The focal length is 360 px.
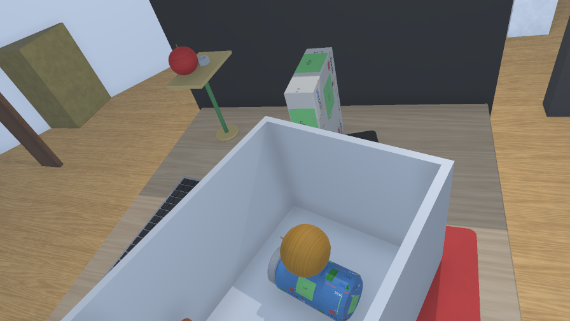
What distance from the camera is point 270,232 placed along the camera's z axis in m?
0.684

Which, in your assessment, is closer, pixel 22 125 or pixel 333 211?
pixel 333 211

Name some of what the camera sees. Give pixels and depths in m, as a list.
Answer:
- nut (203, 60): 0.833 m
- box (315, 92): 0.641 m
- jar (321, 288): 0.513 m

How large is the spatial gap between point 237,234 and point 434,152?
44.8cm

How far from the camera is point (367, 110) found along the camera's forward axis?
911mm

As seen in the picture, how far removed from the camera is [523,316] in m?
1.250

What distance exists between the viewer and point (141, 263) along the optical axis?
453 mm

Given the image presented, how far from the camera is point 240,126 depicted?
98.5cm

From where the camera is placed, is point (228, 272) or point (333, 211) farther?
point (333, 211)

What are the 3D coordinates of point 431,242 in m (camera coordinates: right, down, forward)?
(0.187, 0.105, 0.455)

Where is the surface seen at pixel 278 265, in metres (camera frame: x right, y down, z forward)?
(-0.010, 0.164, 0.556)

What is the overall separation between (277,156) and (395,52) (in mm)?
391

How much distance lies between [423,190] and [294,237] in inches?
7.38

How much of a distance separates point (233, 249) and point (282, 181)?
0.509 feet

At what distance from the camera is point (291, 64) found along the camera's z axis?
905 millimetres

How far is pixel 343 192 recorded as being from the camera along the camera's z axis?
59.6cm

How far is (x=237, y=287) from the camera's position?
623mm

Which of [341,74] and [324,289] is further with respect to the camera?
[341,74]
